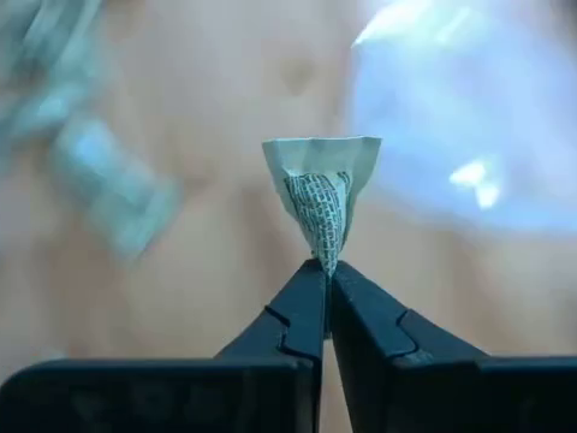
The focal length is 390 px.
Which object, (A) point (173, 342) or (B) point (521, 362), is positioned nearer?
(B) point (521, 362)

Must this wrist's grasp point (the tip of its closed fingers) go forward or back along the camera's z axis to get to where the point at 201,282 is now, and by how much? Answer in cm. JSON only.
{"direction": "forward", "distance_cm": 6.0}

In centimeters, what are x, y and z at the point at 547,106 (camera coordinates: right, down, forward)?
(19.2, -8.1, 28.2)

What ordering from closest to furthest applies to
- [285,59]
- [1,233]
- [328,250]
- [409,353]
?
1. [409,353]
2. [328,250]
3. [1,233]
4. [285,59]

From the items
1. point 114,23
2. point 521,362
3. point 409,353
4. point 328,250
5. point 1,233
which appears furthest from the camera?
point 114,23

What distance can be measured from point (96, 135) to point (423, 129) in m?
0.18

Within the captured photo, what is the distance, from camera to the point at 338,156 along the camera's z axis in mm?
106

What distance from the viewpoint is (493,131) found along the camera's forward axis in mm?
256

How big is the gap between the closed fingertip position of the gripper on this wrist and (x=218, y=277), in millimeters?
77

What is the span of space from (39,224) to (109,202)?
27 mm

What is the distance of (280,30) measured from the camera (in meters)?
0.23

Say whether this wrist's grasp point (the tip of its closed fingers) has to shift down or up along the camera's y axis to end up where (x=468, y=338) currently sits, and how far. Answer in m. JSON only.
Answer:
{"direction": "down", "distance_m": 0.045}

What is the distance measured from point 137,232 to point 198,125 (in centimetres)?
6.0

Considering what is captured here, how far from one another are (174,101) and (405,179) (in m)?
0.13

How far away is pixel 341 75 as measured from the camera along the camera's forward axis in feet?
0.75

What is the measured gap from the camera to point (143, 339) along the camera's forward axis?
0.509 feet

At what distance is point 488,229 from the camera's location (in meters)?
0.23

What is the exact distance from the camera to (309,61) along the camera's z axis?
225 millimetres

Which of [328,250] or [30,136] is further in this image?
[30,136]

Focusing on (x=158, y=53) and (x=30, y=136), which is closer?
(x=30, y=136)

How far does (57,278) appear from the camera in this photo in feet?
0.50

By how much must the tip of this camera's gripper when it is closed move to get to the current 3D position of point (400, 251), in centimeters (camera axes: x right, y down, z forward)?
(4.6, 0.1, 9.5)

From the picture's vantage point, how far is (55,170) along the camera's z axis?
0.16m

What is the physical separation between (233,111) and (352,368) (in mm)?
151

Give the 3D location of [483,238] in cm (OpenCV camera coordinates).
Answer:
(11.3, 1.3, 22.2)

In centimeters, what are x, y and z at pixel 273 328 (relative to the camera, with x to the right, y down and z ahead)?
(-0.3, 1.9, 6.7)

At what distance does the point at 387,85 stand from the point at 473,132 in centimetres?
6.5
